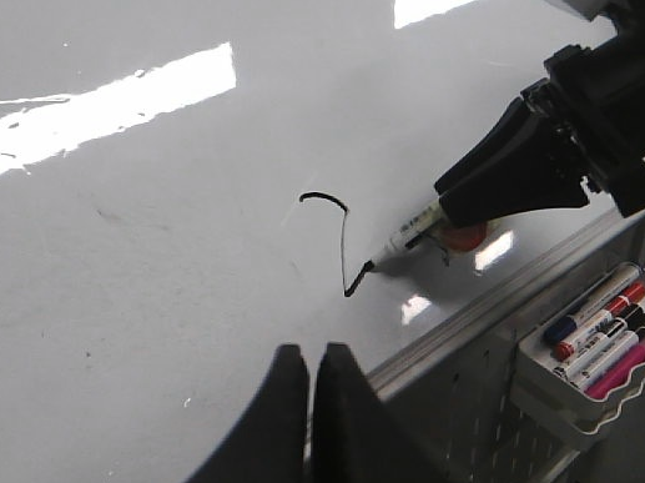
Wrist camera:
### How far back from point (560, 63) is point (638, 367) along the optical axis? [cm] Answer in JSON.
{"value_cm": 23}

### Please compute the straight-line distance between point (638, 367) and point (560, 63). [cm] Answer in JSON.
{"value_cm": 34}

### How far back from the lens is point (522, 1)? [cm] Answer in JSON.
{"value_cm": 50}

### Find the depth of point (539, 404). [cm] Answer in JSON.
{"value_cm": 57}

